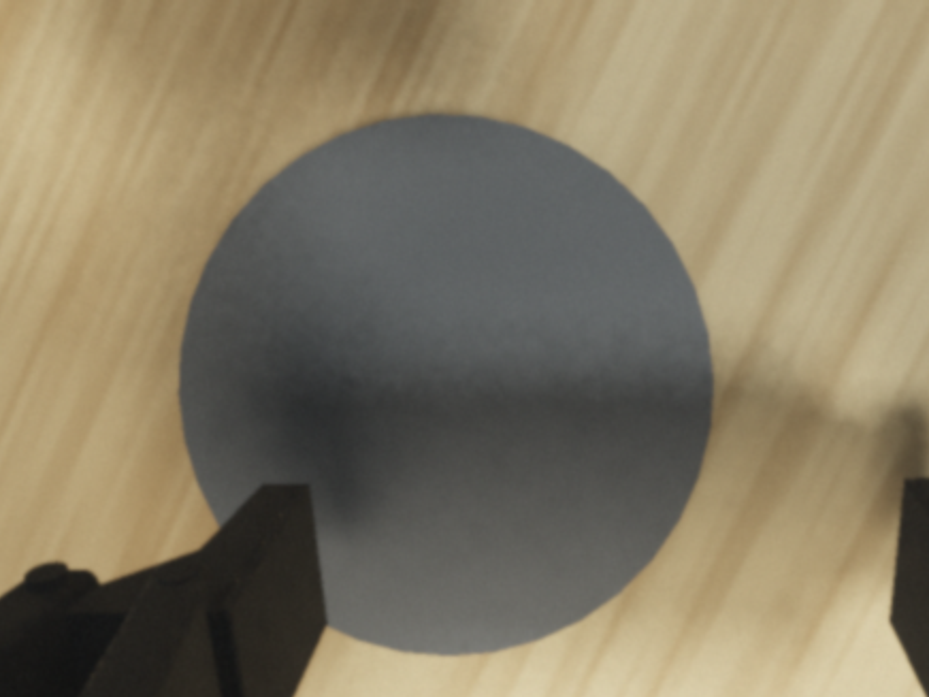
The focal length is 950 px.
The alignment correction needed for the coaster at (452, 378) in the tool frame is 25 millimeters to the left and 17 millimeters up.
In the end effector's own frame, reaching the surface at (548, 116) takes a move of 10 millimeters to the left, 58 millimeters up and 42 millimeters forward.
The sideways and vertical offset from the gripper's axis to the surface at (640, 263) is 5 millimeters to the right and 36 millimeters up.
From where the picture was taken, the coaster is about 156 millimeters away.
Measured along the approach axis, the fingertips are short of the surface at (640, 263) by 30 millimeters.
